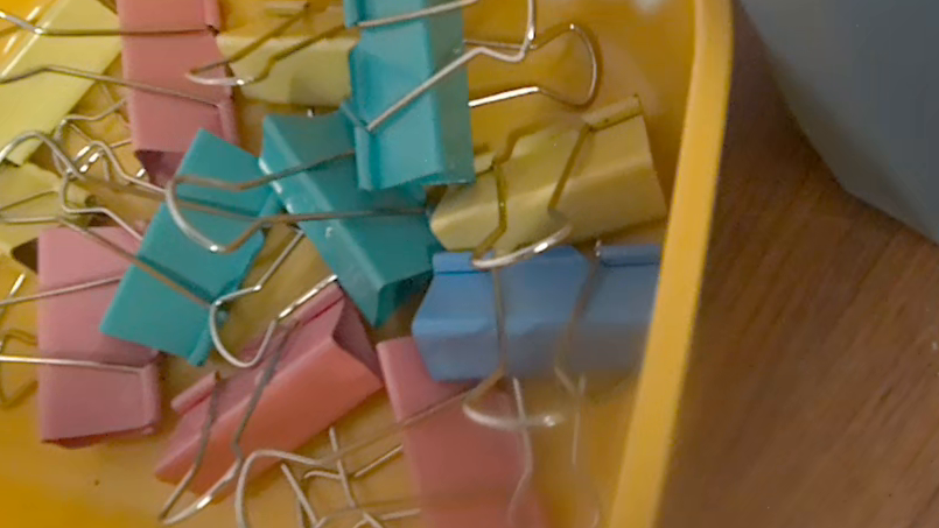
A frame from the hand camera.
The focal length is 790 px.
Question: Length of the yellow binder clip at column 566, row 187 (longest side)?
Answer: about 1.9 inches

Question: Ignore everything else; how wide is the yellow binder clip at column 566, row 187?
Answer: about 1.0 inches

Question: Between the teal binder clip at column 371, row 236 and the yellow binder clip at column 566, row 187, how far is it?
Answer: about 1.7 inches

